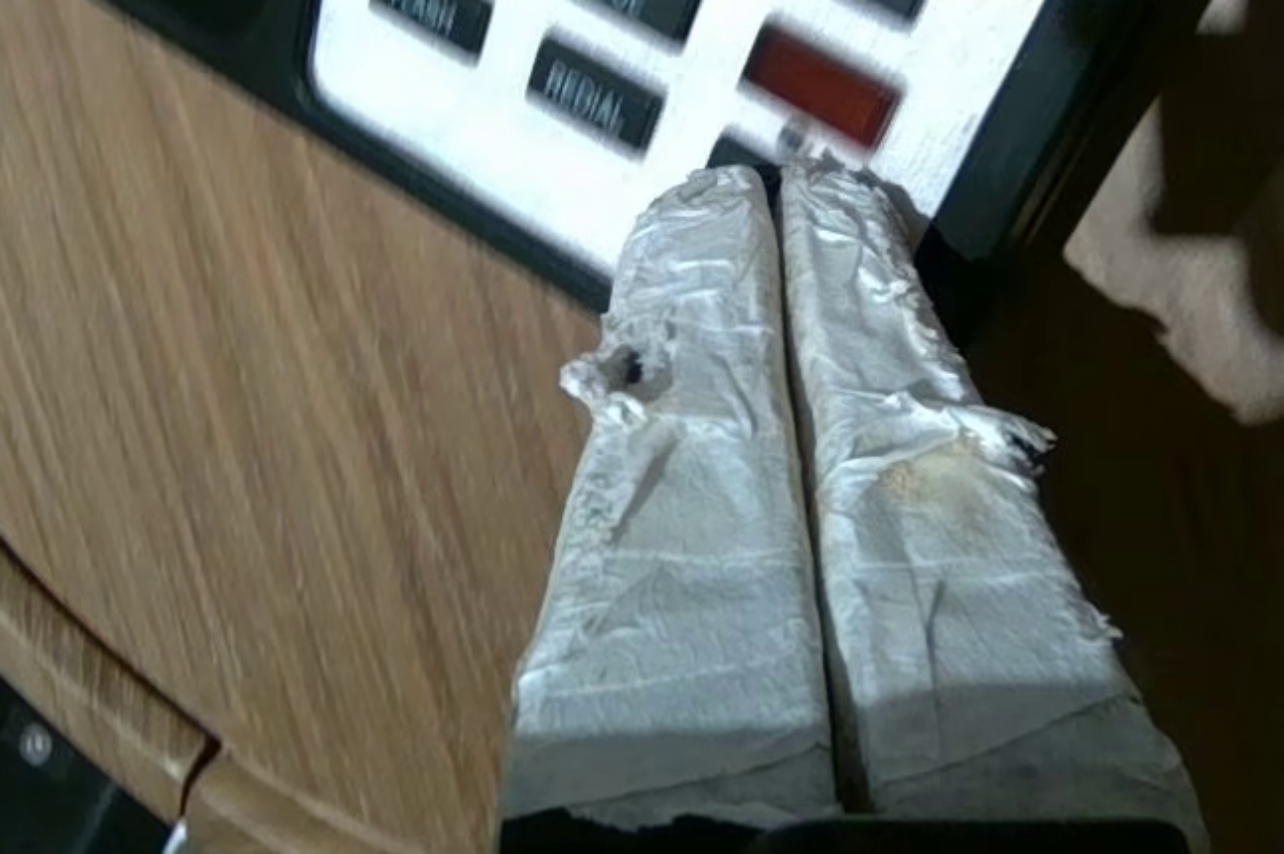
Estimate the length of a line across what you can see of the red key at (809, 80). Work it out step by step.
True size ≈ 1.5 cm
Edge pixels: (753, 51), (887, 121)
Size in the image = √((887 − 753)² + (121 − 51)²) = 151 px
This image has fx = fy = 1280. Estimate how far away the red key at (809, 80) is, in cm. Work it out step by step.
Distance from the camera = focal length × true size ÷ size in the image = 1280 × 1.5 ÷ 151 = 12.7 cm
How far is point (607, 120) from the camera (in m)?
0.138
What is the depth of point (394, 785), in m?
0.217
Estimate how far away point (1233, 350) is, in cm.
14.8
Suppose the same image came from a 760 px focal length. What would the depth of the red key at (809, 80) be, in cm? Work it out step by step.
Distance from the camera = focal length × true size ÷ size in the image = 760 × 1.5 ÷ 151 = 7.5 cm
